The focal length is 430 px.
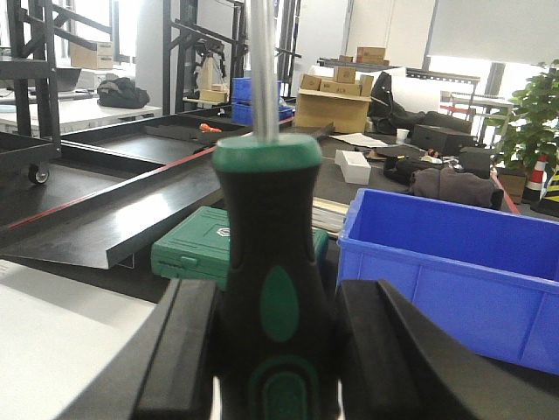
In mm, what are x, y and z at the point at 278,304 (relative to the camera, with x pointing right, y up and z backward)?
(0, -24, -96)

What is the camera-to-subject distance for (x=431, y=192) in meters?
1.398

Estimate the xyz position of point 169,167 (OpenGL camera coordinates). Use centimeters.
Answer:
(-38.6, 10.3, -151.5)

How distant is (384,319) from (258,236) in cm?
3.3

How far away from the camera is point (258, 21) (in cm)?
8.6

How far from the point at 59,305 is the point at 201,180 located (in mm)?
698

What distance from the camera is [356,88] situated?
8.702 feet

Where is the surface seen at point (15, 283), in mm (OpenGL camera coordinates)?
(-546, -180, -903)

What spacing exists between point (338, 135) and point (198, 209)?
67.81 inches

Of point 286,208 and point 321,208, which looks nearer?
point 286,208

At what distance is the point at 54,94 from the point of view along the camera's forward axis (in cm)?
158.1

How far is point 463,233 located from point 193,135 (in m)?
1.979

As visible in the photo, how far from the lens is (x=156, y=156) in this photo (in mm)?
2192

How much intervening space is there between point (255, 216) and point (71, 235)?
1033 millimetres

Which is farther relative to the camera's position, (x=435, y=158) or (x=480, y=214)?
(x=435, y=158)

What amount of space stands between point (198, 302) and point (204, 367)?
0.067ft

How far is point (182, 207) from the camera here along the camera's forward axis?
105.1 cm

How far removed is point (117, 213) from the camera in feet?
3.779

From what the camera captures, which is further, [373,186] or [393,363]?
[373,186]

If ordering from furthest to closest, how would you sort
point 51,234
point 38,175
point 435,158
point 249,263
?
point 435,158
point 38,175
point 51,234
point 249,263

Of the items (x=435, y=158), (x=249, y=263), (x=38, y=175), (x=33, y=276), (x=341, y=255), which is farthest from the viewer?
(x=435, y=158)

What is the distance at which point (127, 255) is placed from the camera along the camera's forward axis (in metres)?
0.864

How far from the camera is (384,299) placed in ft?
0.332
